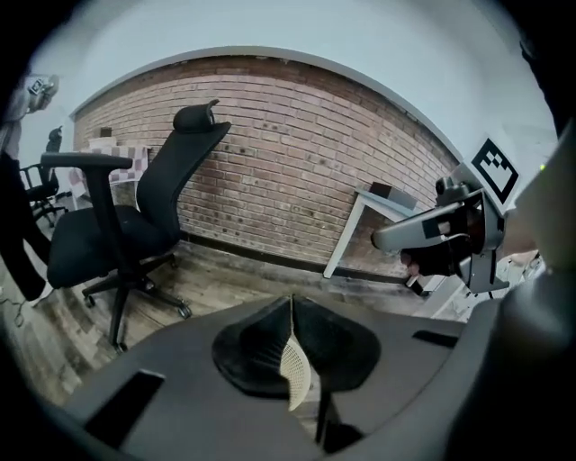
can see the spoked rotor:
no
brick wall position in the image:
(296, 171)
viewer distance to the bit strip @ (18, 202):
not in the image
